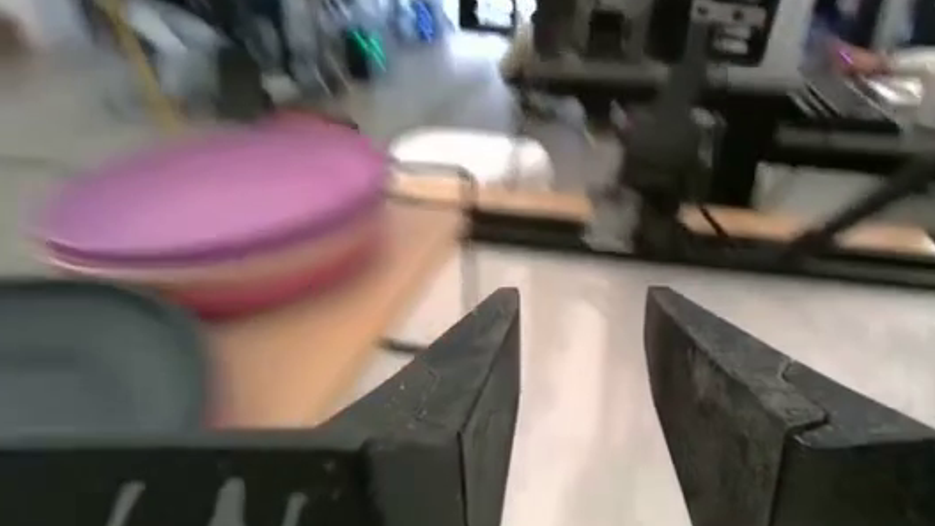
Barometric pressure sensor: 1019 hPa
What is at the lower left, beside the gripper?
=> It is a dark grey, rounded item that looks like a plate or shallow dish.
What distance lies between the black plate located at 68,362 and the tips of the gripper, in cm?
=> Approximately 28.5 cm.
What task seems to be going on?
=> Unclear; the gripper is open and empty
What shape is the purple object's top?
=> The purple object's top is round, looking like an oval from this angle.
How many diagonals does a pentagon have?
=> A pentagon has five diagonals.
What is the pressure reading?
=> 1019 hPa
